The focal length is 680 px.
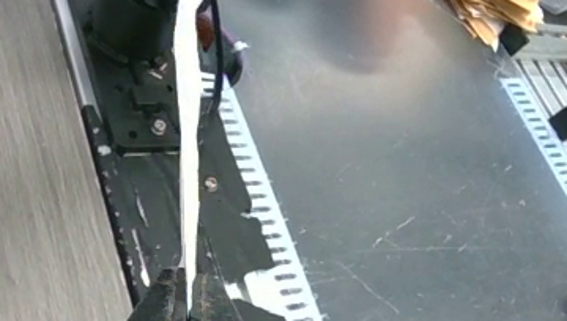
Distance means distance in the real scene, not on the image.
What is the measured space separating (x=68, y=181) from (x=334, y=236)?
0.666 feet

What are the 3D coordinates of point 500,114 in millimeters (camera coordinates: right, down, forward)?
(215, -45, 723)

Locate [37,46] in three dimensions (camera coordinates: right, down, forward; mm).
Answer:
(-179, -83, 481)

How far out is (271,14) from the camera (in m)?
0.632

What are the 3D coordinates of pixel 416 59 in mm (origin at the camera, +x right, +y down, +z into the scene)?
(129, -100, 705)

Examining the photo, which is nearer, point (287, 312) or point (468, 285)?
point (287, 312)

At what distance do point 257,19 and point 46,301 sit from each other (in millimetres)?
335

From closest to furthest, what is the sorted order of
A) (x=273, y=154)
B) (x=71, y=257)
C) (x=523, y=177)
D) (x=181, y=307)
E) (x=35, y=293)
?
(x=181, y=307) → (x=35, y=293) → (x=71, y=257) → (x=273, y=154) → (x=523, y=177)

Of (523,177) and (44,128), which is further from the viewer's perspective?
(523,177)

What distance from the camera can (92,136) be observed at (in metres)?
0.462

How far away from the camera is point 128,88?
0.487m

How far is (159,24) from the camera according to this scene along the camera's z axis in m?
0.476

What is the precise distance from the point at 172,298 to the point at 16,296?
290mm

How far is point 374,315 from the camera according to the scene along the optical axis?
495 mm

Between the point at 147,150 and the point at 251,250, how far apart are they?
0.101 m

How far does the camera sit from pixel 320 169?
0.552 meters

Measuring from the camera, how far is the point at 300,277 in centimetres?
48.1

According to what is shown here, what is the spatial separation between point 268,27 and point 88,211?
268 millimetres

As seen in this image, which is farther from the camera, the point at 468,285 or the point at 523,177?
the point at 523,177

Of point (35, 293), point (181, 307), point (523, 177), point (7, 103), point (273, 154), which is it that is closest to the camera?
point (181, 307)

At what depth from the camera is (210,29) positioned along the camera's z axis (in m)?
0.570

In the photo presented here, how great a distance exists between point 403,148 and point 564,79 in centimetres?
31.0

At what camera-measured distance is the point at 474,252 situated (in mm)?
587
